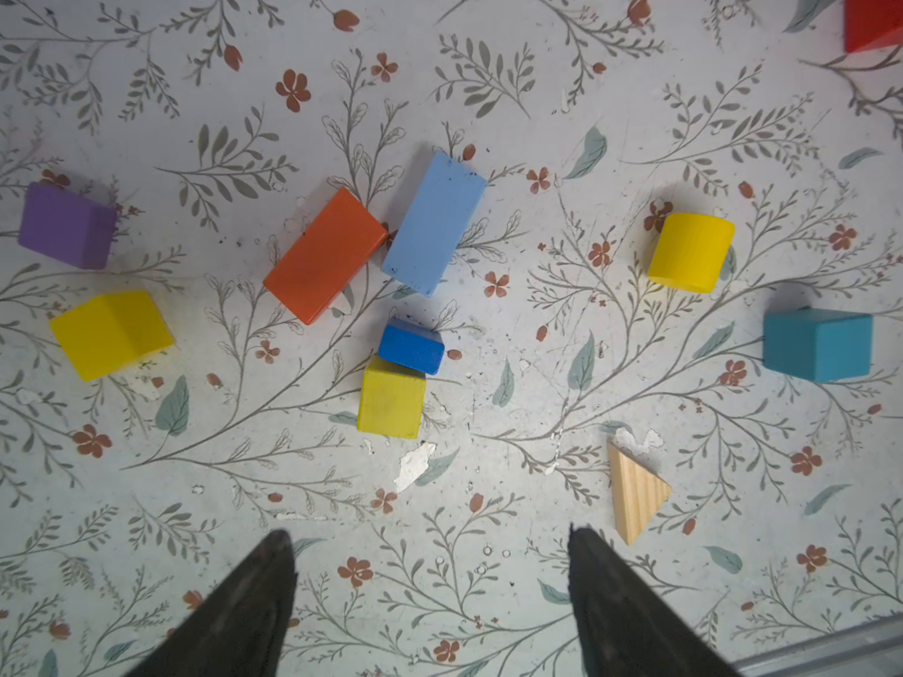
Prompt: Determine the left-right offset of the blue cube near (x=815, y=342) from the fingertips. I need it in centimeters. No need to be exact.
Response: Right by 19 cm

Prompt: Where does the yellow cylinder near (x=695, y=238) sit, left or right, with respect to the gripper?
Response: Right

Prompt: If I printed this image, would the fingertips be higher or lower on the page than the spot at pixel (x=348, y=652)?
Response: Higher

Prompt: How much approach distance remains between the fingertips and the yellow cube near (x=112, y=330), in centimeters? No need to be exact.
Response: ~10 cm

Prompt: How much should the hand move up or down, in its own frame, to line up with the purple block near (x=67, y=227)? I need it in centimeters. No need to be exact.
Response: Up by 5 cm

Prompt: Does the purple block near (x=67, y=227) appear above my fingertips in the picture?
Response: Yes

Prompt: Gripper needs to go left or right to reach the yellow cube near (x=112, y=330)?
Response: Left

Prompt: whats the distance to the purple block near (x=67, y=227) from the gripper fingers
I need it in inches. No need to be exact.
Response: ~9 in

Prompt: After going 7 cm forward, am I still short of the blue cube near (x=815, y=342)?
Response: Yes

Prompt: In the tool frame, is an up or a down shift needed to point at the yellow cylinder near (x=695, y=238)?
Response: Up

